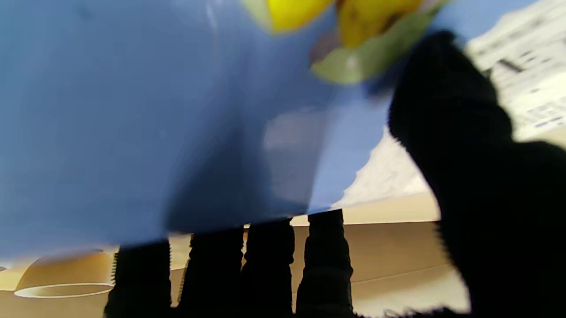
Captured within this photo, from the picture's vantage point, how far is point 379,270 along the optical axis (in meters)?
0.404

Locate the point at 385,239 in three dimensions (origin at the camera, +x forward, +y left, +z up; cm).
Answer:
(43.2, -20.3, -14.6)

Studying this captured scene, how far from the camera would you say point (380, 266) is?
40.8 cm

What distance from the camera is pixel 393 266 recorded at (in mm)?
412

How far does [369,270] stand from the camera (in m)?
0.401

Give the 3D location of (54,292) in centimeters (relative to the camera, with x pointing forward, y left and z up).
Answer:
(31.3, 28.9, -17.7)

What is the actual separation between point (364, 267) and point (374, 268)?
1.9cm

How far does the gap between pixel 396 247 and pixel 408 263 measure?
0.032 m

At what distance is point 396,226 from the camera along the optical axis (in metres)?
0.447

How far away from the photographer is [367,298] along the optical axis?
378 mm

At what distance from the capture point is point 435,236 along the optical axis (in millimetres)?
456

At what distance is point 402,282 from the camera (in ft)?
1.315

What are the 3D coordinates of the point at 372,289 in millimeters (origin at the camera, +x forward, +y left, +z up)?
(387, -160, -211)

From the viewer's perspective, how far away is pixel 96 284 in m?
0.327
